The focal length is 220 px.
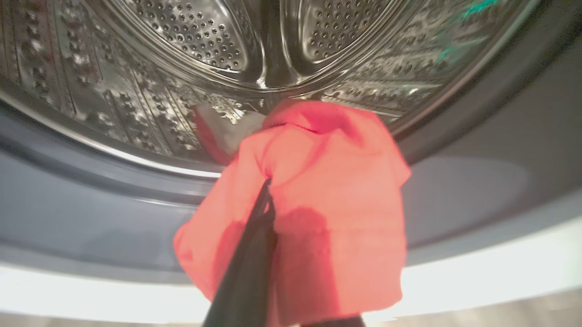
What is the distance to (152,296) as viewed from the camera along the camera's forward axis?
19.9cm

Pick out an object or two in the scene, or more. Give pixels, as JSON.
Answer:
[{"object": "drum", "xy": [204, 27]}]

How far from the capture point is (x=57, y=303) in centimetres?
17.4

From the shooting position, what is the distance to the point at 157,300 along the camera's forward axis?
7.86 inches
